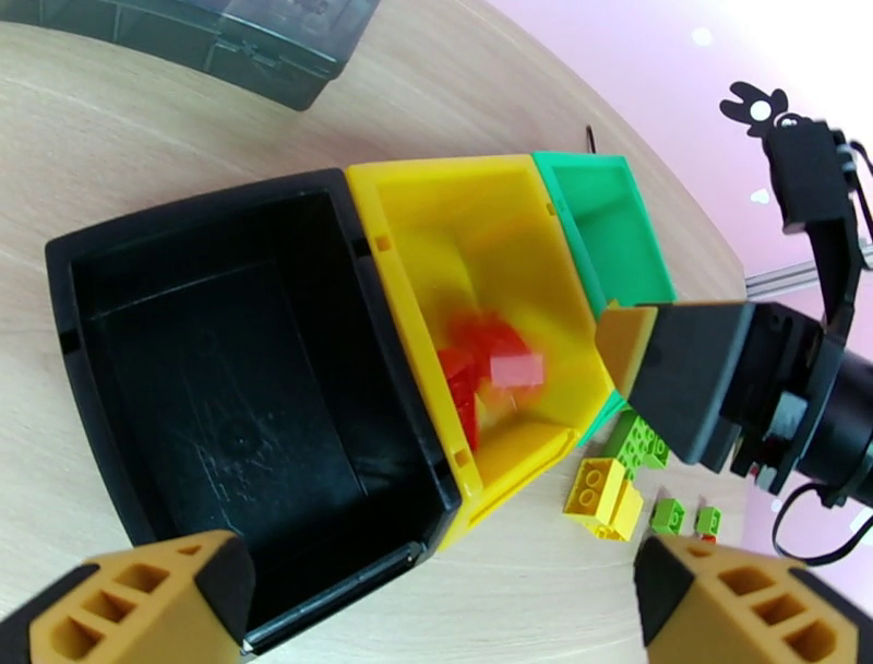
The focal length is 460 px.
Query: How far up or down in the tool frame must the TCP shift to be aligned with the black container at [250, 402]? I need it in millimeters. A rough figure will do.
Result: 37 millimetres down.
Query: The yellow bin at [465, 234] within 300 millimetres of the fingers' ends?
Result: Yes
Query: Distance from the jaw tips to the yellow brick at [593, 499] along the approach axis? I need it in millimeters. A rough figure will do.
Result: Approximately 160 millimetres.
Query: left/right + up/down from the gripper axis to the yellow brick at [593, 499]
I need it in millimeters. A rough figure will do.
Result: 109 millimetres right and 158 millimetres down.
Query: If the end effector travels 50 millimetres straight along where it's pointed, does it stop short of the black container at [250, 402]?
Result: Yes
